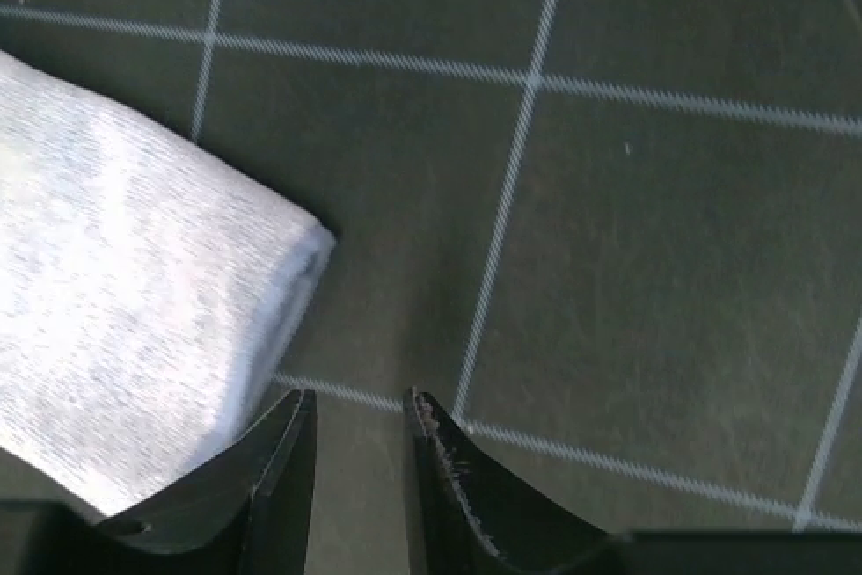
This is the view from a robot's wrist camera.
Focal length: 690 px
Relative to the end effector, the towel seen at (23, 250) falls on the left.
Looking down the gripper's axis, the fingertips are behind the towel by 0.093 meters.
